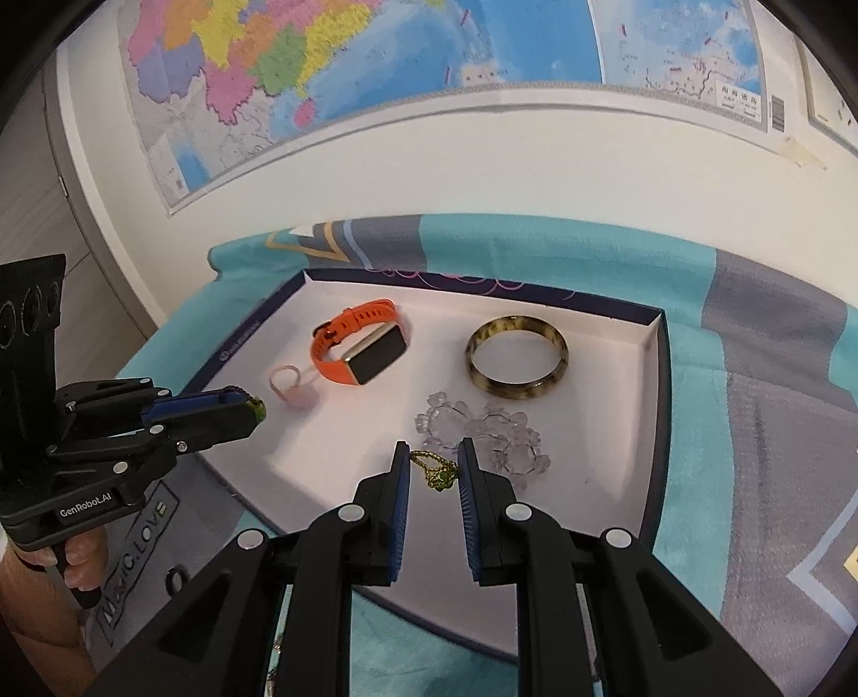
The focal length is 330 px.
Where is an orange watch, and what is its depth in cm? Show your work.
Position in the image: (385, 345)
Edges: (318, 370), (398, 318)
Apparent size = √((398 - 318)² + (370 - 318)²) = 95 px
Real size ≈ 6.2 cm
Distance = focal length · real size / apparent size = 330 · 6.2 / 95 = 21.5 cm
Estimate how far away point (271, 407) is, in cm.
20.9
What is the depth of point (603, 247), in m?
0.211
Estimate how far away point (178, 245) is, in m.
0.555
